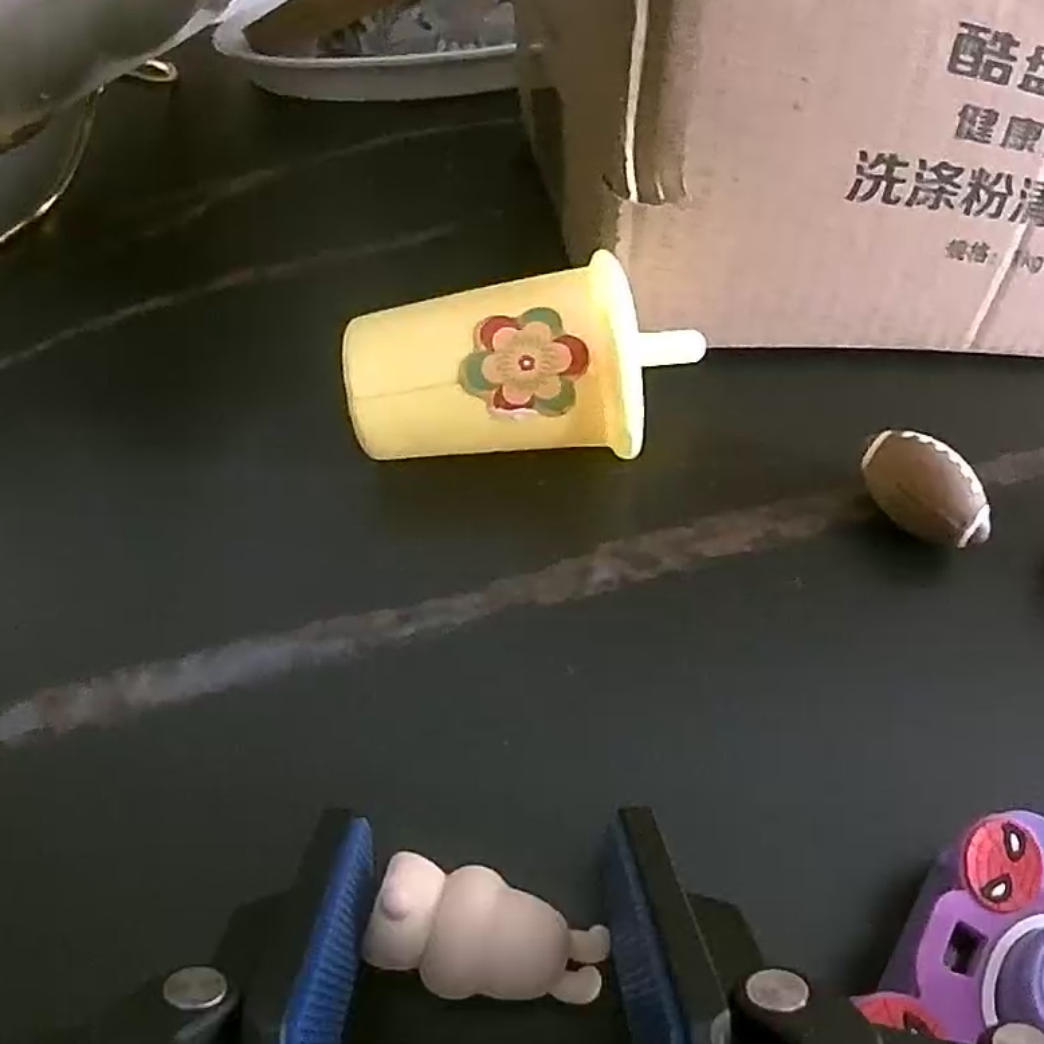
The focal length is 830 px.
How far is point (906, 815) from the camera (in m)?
0.129
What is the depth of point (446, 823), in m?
0.134
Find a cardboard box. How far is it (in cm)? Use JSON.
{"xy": [880, 54], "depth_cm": 11.9}
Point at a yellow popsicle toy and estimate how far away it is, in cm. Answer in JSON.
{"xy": [537, 362], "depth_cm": 14.9}
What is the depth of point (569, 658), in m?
0.149
